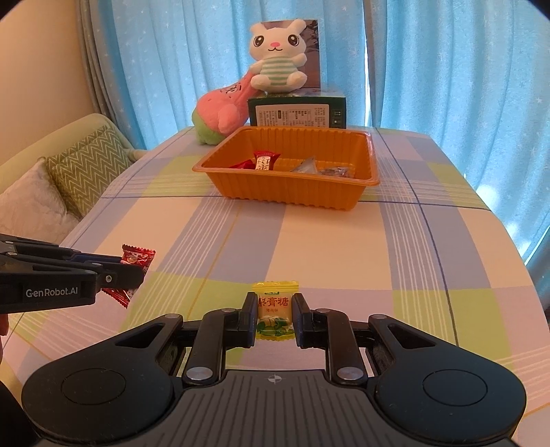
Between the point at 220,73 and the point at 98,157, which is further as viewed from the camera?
the point at 98,157

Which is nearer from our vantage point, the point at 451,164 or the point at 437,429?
the point at 437,429

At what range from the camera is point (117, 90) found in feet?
3.501

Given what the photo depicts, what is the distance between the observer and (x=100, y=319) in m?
0.255

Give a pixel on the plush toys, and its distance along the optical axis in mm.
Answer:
[220, 113], 545 mm

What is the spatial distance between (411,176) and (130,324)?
51.6 centimetres

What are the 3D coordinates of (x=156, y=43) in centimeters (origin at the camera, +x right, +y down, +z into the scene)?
(-52.9, -88.2, 82.4)

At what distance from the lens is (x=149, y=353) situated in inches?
2.43

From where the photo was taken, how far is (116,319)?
0.839ft

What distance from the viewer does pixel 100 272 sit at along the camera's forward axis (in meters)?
0.138

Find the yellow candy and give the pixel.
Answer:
[276, 311]

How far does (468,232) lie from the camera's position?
12.29 inches

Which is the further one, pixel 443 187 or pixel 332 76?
pixel 332 76

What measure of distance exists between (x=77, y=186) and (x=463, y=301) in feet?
4.342

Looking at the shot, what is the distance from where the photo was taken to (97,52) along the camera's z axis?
0.897 metres

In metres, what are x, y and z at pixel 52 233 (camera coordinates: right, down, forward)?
(-0.966, -0.021, 0.820)

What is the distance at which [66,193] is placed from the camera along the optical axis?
89.7 cm

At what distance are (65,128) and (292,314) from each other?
1.484 metres

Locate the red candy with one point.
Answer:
(138,256)

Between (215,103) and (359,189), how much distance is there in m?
0.433
